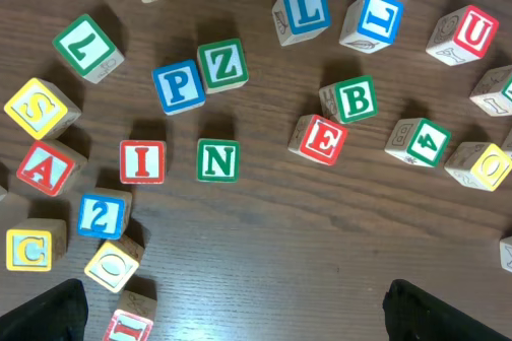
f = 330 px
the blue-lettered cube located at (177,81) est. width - 3.0 cm
